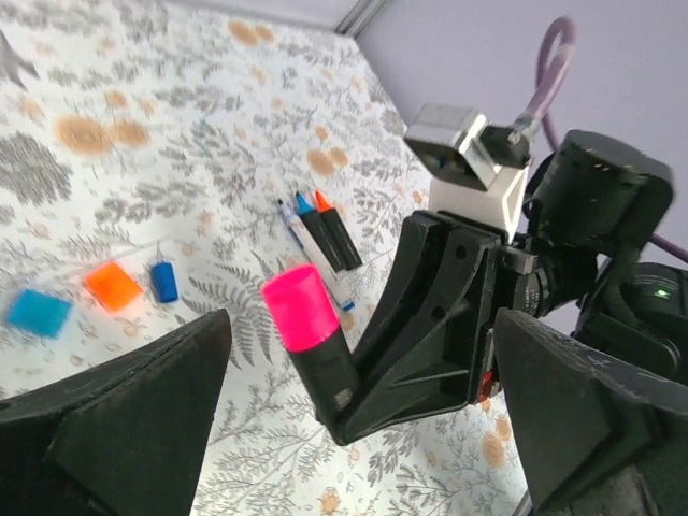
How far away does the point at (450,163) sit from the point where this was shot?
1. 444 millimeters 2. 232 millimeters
2
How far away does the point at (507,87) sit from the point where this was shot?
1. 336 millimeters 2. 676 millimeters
2
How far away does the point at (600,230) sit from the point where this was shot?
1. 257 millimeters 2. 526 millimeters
1
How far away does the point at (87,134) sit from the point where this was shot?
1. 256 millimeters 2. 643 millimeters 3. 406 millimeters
3
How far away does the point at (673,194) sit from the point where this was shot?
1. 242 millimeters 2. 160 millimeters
1
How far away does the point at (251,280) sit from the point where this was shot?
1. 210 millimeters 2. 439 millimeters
2
